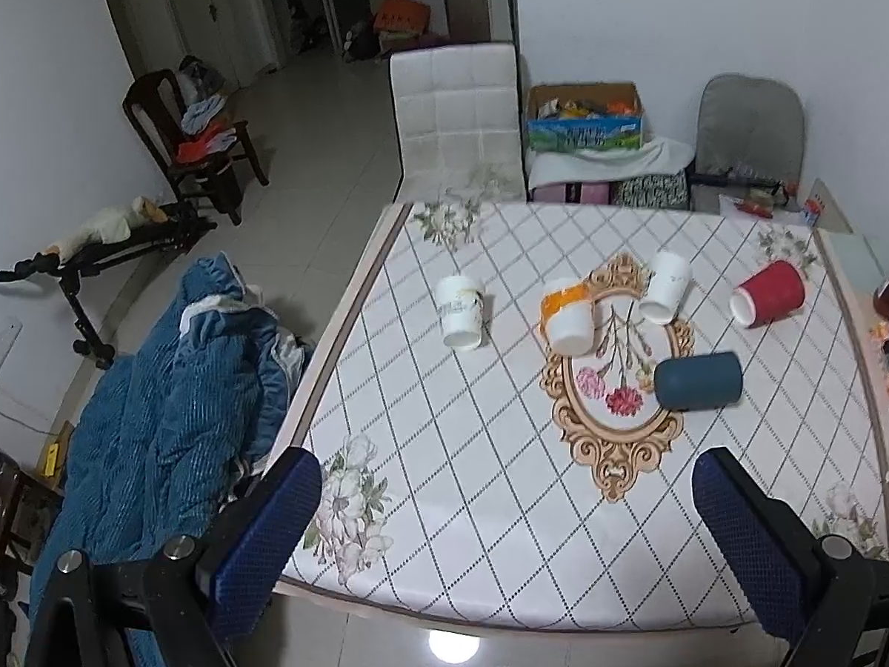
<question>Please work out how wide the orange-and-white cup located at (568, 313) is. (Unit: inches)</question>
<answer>I'd estimate 2.8in.</answer>
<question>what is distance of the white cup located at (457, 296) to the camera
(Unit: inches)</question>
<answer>Approximately 25.0in.</answer>
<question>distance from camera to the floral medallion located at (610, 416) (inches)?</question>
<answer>About 22.4in.</answer>
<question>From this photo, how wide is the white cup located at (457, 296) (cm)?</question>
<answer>Just about 6.2cm.</answer>
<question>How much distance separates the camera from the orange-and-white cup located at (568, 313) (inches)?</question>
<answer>Estimated at 23.6in.</answer>
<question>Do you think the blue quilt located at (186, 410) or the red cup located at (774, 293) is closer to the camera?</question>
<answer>The red cup, it seems.</answer>
